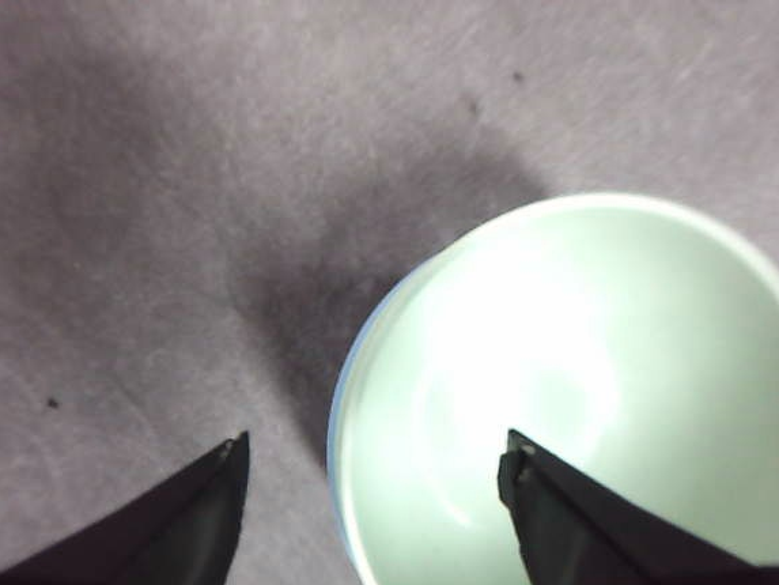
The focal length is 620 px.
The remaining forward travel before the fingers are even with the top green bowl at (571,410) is 106 mm.
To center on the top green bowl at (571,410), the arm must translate right.
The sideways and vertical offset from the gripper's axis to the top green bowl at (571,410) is 78 mm to the right and 46 mm down.
